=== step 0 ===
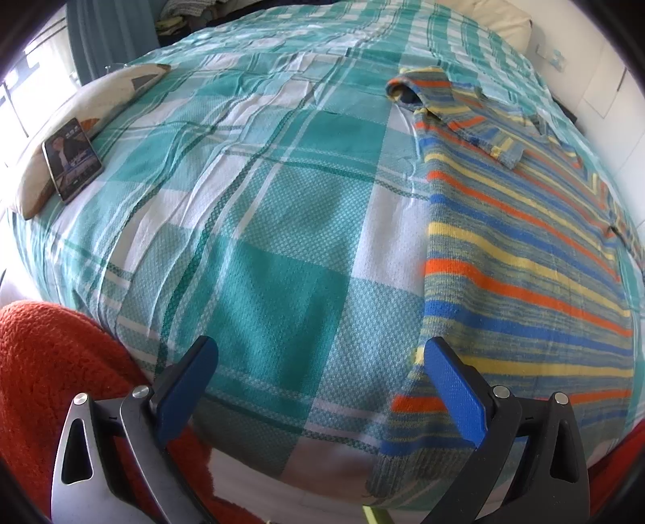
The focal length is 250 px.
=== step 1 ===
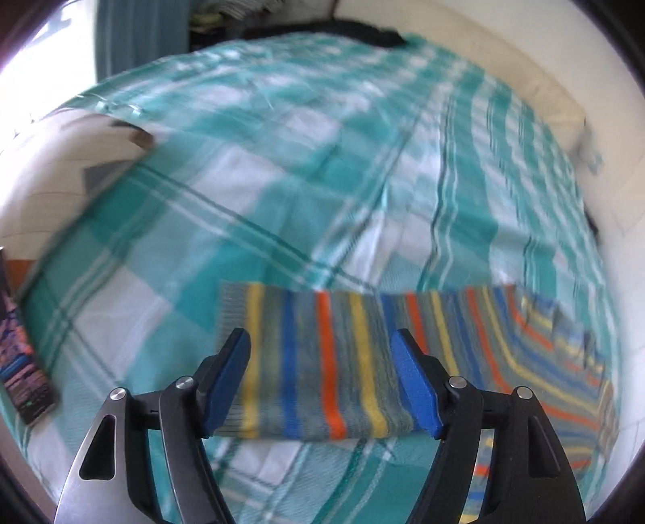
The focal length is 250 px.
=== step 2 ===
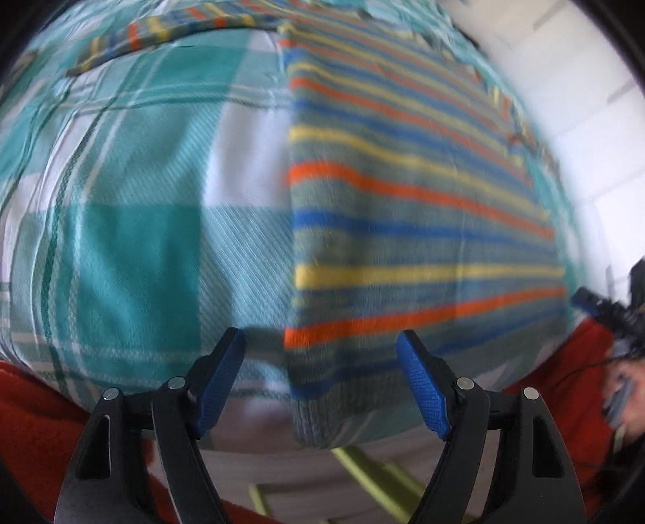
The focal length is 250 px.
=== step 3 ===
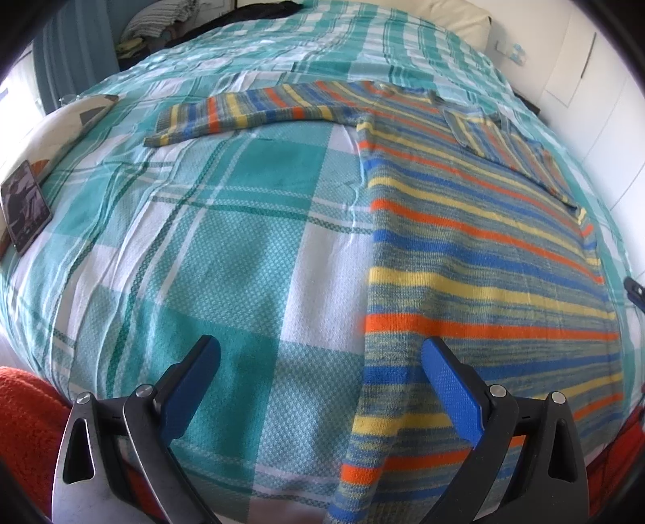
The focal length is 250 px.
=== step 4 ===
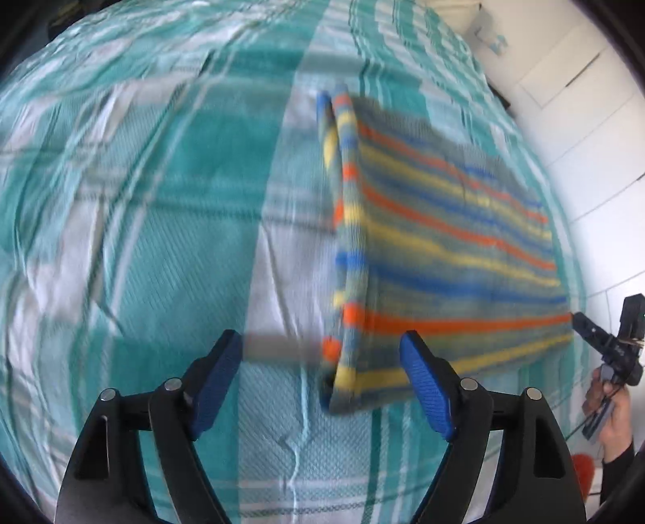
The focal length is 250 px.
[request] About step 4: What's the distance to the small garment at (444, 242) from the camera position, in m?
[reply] 0.184 metres.
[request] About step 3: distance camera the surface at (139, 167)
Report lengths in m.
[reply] It's about 0.185 metres away.
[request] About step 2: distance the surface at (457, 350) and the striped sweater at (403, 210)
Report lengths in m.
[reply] My estimate is 0.094 metres.
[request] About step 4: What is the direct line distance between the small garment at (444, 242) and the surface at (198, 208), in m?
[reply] Looks like 0.180 metres.
